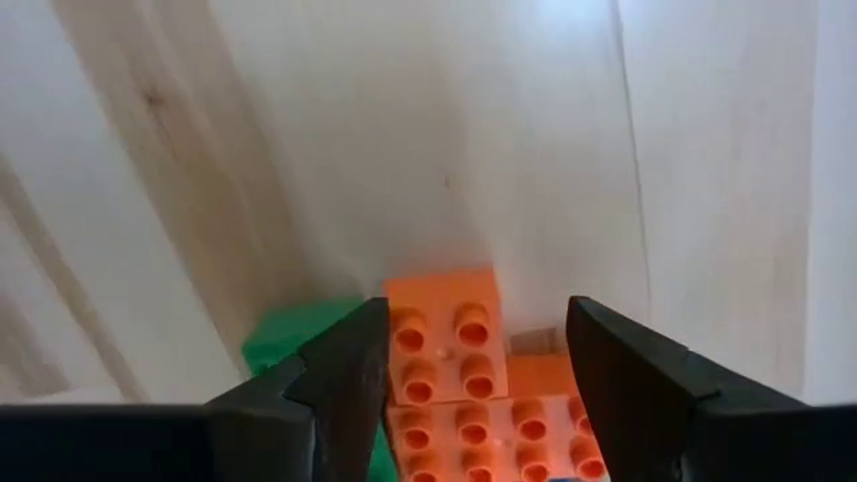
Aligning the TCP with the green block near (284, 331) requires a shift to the left.
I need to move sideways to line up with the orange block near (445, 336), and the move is 0.007 meters to the left.
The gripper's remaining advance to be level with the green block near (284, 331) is 0.008 meters.
